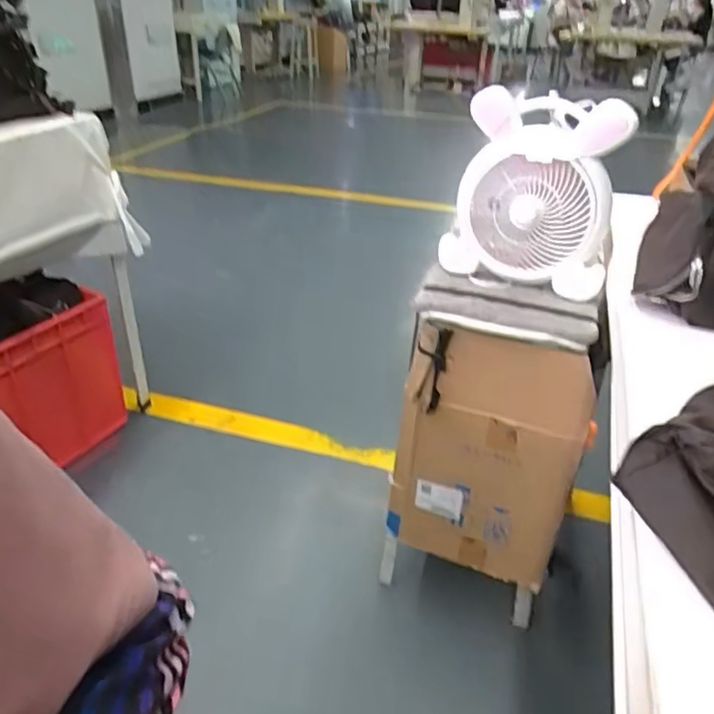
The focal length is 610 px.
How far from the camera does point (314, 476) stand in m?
1.545

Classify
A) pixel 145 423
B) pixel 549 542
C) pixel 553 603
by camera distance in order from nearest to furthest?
pixel 549 542, pixel 553 603, pixel 145 423

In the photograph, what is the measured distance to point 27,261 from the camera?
140.1cm

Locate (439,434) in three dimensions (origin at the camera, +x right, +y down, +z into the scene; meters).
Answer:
(0.133, 0.124, 0.975)

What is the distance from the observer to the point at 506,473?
0.964 m

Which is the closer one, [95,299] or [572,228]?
[572,228]

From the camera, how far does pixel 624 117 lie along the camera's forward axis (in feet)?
2.715

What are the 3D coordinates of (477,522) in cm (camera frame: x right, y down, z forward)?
(20.3, 27.9, 102.3)

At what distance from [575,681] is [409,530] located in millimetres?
377

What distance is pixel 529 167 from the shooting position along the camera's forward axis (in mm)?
901

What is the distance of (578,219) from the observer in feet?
2.947

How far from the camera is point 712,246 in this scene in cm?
67.1

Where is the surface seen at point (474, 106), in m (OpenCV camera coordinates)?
(0.176, -0.377, 0.912)

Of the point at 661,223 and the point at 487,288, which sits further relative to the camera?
the point at 487,288

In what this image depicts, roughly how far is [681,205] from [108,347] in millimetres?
1274

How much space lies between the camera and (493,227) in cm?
95.3

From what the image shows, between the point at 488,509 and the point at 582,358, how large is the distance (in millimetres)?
307

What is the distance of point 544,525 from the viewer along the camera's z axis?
0.984m

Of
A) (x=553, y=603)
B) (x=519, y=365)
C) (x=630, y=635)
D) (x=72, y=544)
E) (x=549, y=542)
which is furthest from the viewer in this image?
(x=553, y=603)

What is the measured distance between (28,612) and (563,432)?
0.810m

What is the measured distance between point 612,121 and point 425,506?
0.667 metres

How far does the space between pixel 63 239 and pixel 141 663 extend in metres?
1.311

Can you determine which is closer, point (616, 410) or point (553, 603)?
point (616, 410)
